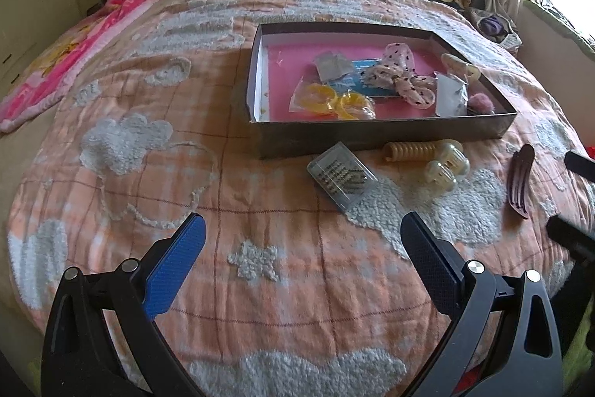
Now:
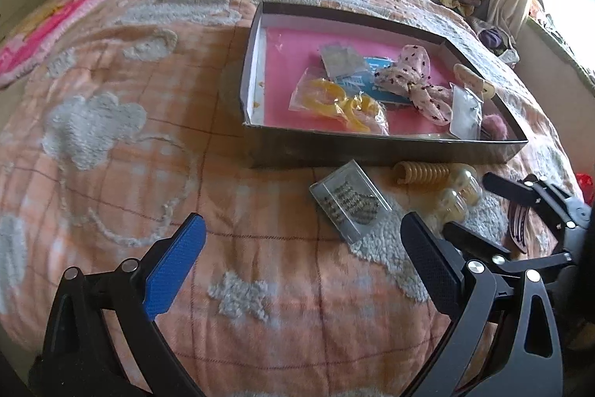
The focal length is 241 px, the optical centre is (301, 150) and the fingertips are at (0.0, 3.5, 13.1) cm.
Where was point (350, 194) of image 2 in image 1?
[340, 169]
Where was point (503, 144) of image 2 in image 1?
[489, 117]
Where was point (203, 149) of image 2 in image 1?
[221, 149]
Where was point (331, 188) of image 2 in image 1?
[323, 165]
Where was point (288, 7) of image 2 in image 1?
[285, 26]
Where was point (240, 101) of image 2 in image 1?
[247, 107]
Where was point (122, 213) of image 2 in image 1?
[157, 203]
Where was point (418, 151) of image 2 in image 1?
[403, 132]
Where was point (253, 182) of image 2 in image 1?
[262, 170]
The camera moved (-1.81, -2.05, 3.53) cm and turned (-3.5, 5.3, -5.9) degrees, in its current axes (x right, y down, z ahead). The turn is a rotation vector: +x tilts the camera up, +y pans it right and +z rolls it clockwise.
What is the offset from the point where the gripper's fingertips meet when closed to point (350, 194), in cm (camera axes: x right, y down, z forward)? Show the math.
Same point in image 1: (340, 169)
Lens distortion: small
Without the rotation = (340, 169) rotated by (3.5, -5.3, 5.9) degrees = (316, 157)
Parallax in y = 157 − 194 = -37 px
Pixels from centre = 157 − 150 = 7 px
Depth = (focal length × move down − pixels from centre × move ahead) / parallax = (241 × (-2.05) − 7 × 3.53) / (-37) = (-494.05 − 24.71) / (-37) = -518.76 / (-37) = 14.0 cm
Right of the camera ≈ 3.0 cm
Down from the camera ≈ 2.7 cm
From the fingertips = (right, down, depth) − fingertips = (3.0, 2.7, 14.0) − (0.0, 3.5, 13.1) = (3.0, -0.8, 0.9) cm
Would closing now pinch that exact spot? maybe
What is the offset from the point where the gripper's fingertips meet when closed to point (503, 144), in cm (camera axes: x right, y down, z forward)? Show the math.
Same point in image 1: (489, 117)
Lens distortion: too large to triangulate
Depth ≈ 17.2 cm
Right of the camera ≈ 19.7 cm
Down from the camera ≈ -0.5 cm
From the fingertips = (right, down, depth) − fingertips = (19.7, -0.5, 17.2) − (0.0, 3.5, 13.1) = (19.7, -4.0, 4.1) cm
Would closing now pinch that exact spot? no
